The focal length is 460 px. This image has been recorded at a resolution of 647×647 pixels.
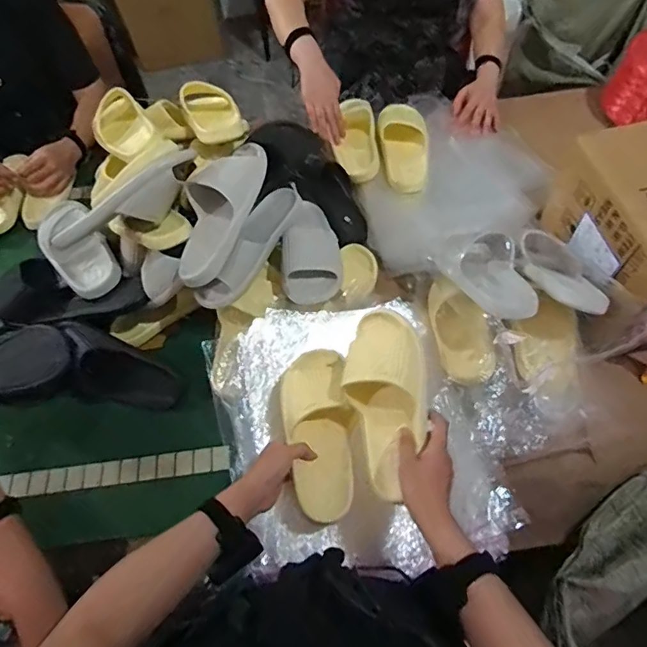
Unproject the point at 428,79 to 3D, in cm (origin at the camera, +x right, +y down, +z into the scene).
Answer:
(26.6, -61.7, 117.6)

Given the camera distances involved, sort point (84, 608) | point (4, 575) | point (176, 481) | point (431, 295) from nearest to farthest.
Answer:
point (84, 608), point (4, 575), point (176, 481), point (431, 295)

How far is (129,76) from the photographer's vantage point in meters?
1.475

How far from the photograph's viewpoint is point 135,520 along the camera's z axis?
0.708 metres

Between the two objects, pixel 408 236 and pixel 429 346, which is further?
pixel 408 236

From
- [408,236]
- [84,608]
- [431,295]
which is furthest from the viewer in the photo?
[408,236]

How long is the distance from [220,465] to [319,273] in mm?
347

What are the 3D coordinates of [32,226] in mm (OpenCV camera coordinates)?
(-609, -204, 971)

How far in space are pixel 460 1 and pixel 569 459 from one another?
3.433 ft

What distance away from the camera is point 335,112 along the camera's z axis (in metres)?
0.987

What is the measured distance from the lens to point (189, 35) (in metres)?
2.183

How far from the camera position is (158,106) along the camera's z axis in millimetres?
837

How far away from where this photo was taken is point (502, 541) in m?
0.626

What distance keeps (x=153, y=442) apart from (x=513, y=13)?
1474 millimetres

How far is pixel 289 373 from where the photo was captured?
2.237ft

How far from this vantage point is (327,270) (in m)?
0.773

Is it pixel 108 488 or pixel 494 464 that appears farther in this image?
pixel 108 488

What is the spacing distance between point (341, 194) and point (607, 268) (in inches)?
19.56

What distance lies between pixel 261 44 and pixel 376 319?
2.011 metres

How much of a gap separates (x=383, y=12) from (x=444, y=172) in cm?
47.3

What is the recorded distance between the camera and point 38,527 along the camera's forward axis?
27.47 inches

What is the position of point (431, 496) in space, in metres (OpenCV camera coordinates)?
(0.117, 0.186, 0.500)
